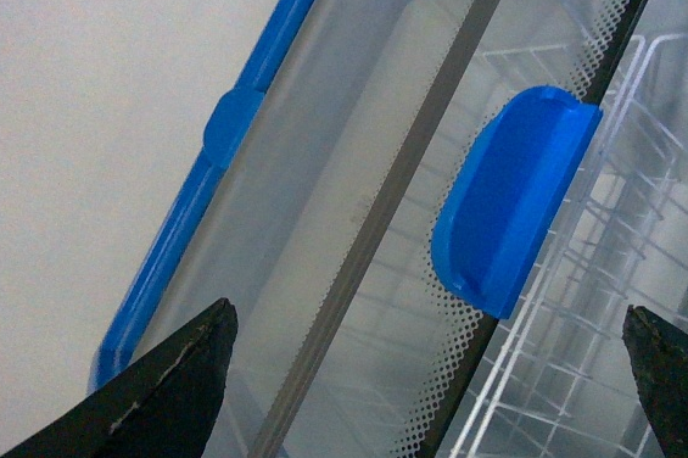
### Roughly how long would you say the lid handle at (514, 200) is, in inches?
Around 3.2 inches long.

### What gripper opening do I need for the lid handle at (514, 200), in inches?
I'd say 1.5 inches.

